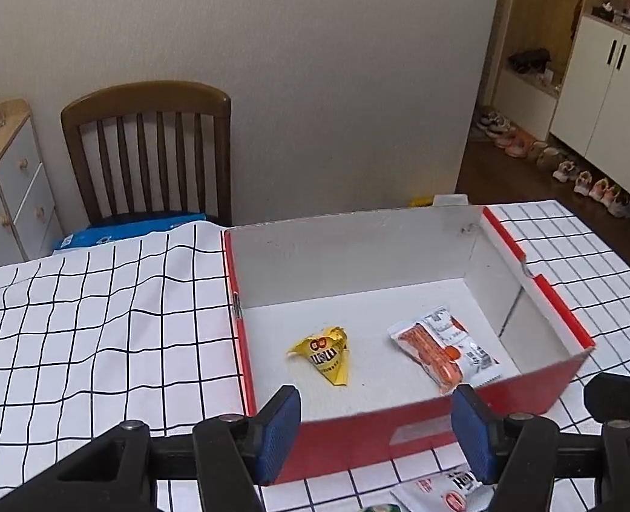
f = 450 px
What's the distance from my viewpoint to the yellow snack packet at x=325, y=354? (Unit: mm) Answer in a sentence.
The yellow snack packet at x=325, y=354 is at a depth of 402 mm.
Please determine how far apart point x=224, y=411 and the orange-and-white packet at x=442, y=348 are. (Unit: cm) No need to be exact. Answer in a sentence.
Between point x=224, y=411 and the orange-and-white packet at x=442, y=348, the distance is 21 cm.
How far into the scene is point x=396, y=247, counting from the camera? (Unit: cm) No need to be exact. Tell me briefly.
Point x=396, y=247 has a depth from the camera of 47 cm.
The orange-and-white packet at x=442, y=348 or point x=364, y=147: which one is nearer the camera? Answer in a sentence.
Between the orange-and-white packet at x=442, y=348 and point x=364, y=147, the one more in the foreground is the orange-and-white packet at x=442, y=348.
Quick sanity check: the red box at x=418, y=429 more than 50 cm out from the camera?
no
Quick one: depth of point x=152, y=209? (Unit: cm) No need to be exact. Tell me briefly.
The camera is separated from point x=152, y=209 by 119 cm.
